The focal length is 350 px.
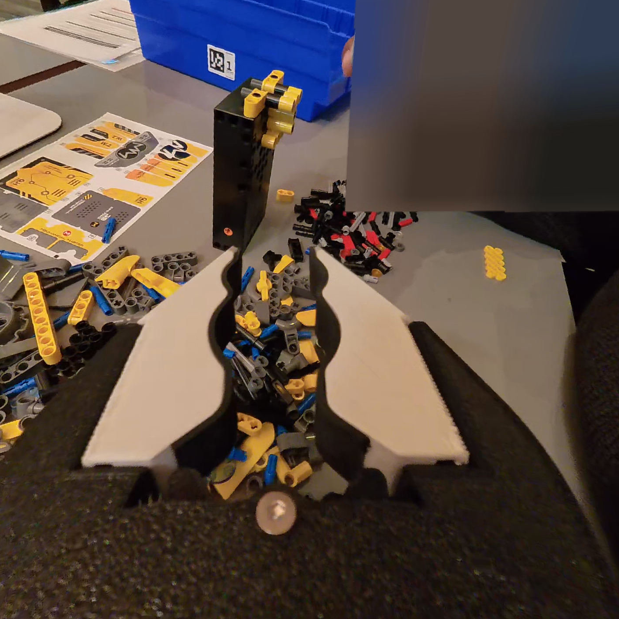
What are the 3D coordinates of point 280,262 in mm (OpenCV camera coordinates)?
(-23, -36, 260)

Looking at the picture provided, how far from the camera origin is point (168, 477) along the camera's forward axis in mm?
64

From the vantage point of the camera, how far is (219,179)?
0.216 m

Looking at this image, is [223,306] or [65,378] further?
[65,378]

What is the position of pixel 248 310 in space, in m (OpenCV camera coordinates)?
(-0.040, 0.000, 0.225)

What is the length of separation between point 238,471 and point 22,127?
0.368m

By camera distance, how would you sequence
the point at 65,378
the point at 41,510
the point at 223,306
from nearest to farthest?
the point at 41,510, the point at 223,306, the point at 65,378

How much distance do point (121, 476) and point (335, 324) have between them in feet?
0.199

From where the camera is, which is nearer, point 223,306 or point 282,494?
point 282,494

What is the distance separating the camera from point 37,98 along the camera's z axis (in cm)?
34.1

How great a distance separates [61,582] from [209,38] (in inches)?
20.00

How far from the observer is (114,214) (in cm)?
26.3

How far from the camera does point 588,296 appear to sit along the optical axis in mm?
333

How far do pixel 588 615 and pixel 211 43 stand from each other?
0.521m

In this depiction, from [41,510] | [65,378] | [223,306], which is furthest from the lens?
[65,378]

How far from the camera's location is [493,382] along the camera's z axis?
243 millimetres

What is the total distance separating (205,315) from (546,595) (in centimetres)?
8.2

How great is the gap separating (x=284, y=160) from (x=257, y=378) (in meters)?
0.257

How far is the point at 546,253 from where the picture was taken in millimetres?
346

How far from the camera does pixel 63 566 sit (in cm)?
4.6

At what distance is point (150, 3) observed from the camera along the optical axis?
0.389 m

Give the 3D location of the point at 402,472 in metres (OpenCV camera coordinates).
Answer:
(0.016, 0.029, 0.066)

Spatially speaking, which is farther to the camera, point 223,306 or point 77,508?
point 223,306
